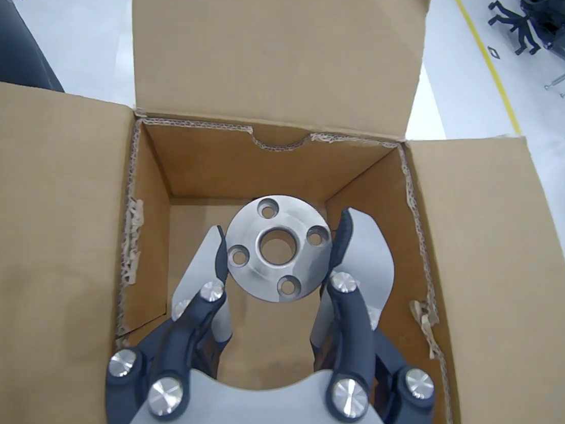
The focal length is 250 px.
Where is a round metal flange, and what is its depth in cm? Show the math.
Pixel: (290, 216)
Edge pixels: (278, 195), (278, 301)
Apparent size = 301 - 195 = 106 px
Actual size ≈ 5.3 cm
Depth = focal length · actual size / apparent size = 250 · 5.3 / 106 = 12.5 cm
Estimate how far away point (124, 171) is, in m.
0.16
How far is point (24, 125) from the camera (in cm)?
14.1
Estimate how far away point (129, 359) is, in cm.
7.5
